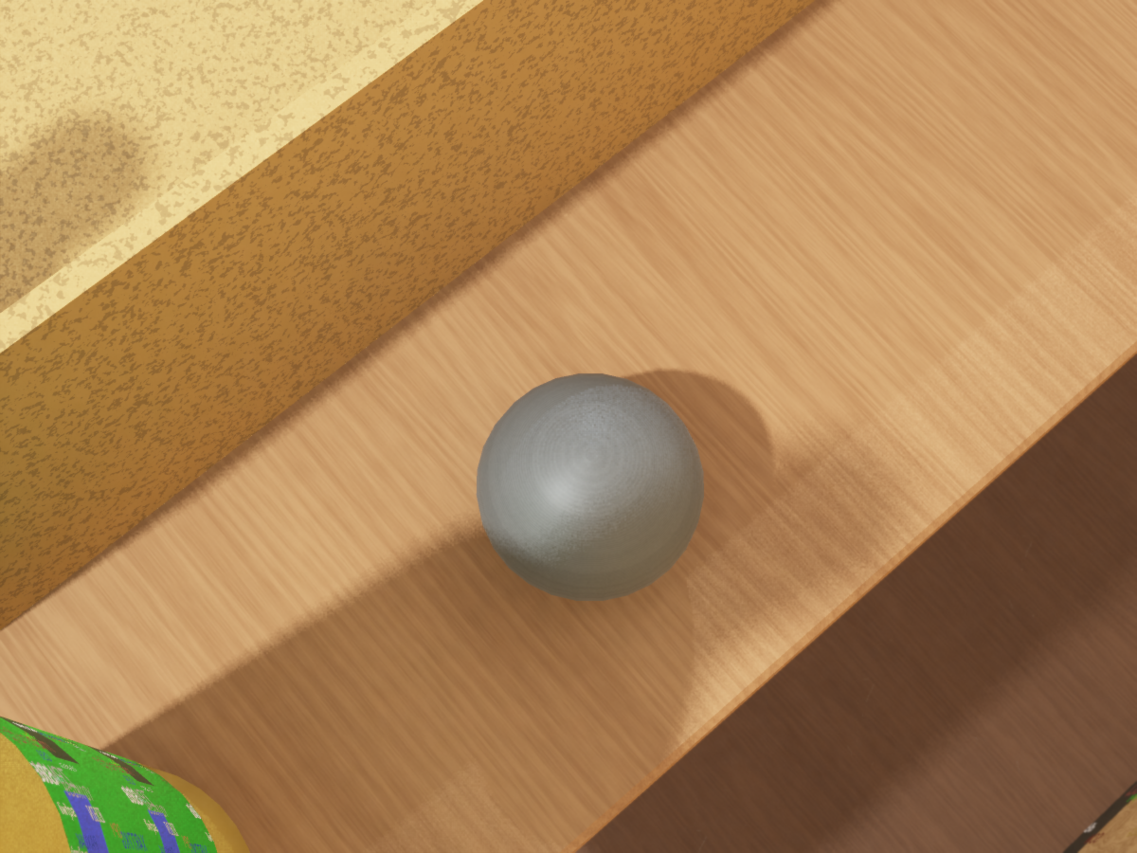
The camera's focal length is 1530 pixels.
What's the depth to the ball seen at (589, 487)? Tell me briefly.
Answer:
The depth is 35.3 cm.
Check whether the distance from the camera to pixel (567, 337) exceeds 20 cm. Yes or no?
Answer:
Yes
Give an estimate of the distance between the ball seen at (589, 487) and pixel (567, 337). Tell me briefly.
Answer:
About 8.1 cm.
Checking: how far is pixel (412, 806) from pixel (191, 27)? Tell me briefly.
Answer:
roughly 23.4 cm
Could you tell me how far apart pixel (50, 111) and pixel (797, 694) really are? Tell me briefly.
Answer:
They're about 71.4 cm apart.
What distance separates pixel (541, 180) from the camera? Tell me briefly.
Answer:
Roughly 41.7 cm from the viewpoint.
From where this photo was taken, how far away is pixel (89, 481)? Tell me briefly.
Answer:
Roughly 36.6 cm.
